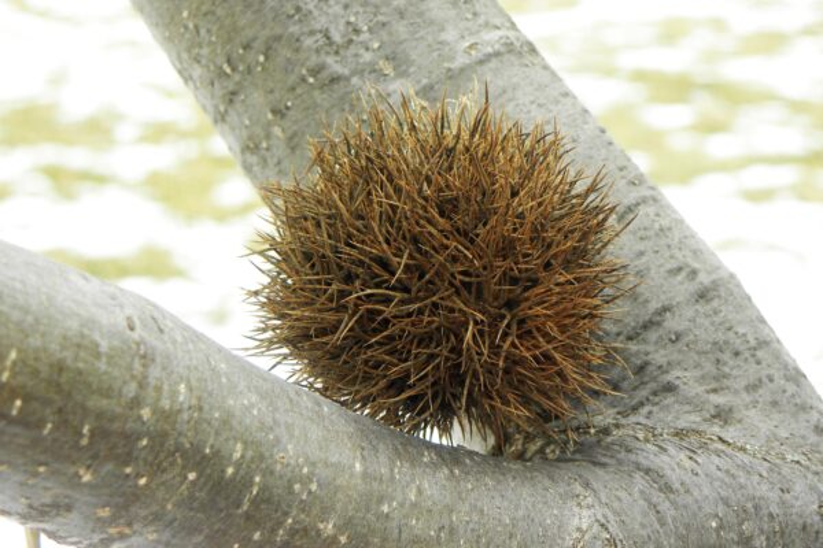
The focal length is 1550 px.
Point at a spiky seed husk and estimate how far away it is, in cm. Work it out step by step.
Position in the image: (440, 270)
Edges: (270, 221), (611, 314)
Span in pixels = √((611 − 270)² + (314 − 221)²) = 353 px
Real span ≈ 6.0 cm
Depth = focal length × real span / span in pixels = 1550 × 6.0 / 353 = 26.3 cm
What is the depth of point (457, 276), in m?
0.259
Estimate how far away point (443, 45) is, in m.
0.299
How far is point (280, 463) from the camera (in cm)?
23.3
